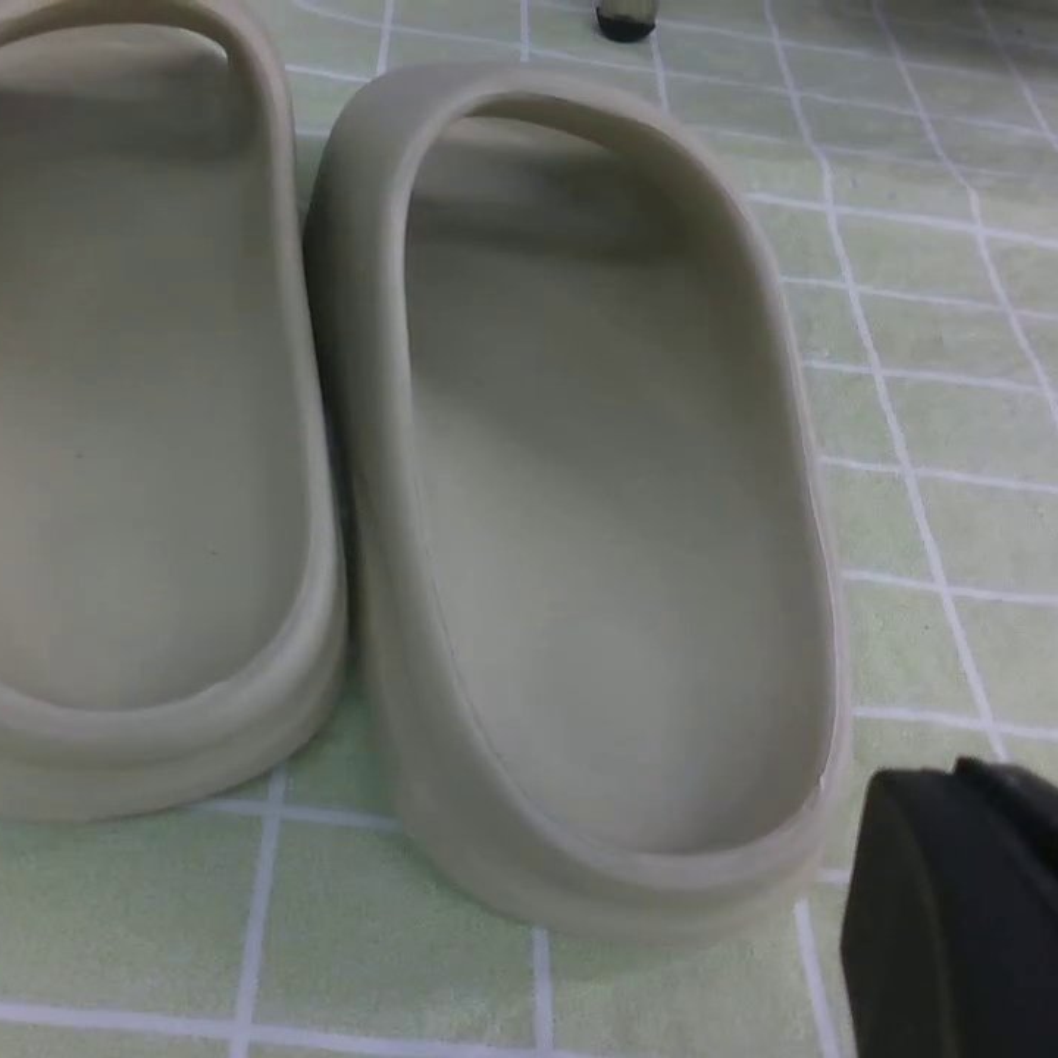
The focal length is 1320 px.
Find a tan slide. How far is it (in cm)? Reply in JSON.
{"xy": [603, 501], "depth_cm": 27.9}
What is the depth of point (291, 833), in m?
0.239
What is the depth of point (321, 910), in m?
0.230
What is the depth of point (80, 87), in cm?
31.2
